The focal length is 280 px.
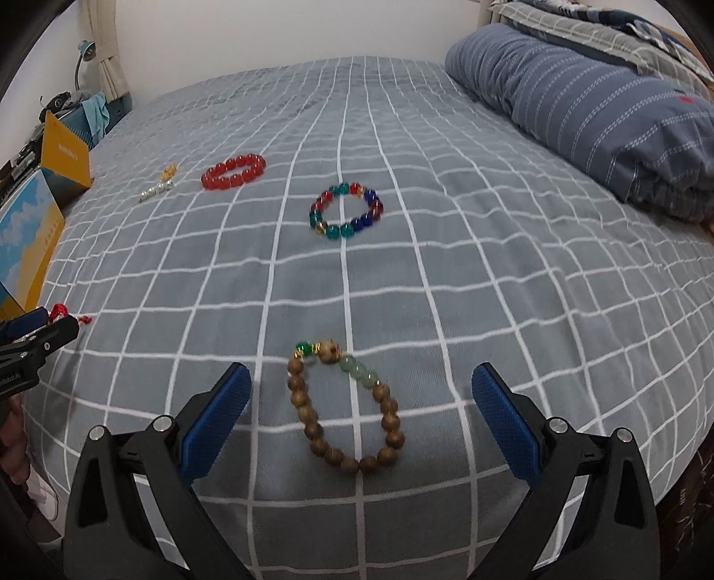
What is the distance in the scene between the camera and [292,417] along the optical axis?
0.114 m

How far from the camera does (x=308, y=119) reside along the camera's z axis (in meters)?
0.418

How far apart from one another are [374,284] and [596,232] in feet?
0.793

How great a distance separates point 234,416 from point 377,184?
0.214 meters

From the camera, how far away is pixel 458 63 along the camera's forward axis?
2.028 ft

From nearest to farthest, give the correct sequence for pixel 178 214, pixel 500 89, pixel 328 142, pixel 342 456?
1. pixel 342 456
2. pixel 178 214
3. pixel 328 142
4. pixel 500 89

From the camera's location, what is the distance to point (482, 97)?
23.66 inches

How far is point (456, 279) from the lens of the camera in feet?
0.558

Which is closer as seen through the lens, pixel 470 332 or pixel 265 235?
pixel 470 332

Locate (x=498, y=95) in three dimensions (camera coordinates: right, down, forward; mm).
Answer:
(336, -490, 501)

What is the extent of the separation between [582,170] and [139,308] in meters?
0.548

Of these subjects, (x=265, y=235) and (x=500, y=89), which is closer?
(x=265, y=235)

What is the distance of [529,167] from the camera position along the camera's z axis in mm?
267

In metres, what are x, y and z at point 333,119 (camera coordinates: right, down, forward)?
(-0.055, -0.301, 0.416)

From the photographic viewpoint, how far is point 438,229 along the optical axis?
0.655 ft

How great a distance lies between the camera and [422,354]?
0.137 meters

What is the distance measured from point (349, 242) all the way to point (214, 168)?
215mm

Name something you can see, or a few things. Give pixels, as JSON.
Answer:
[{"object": "wooden bead bracelet", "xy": [346, 411]}, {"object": "multicoloured glass bead bracelet", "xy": [346, 210]}]
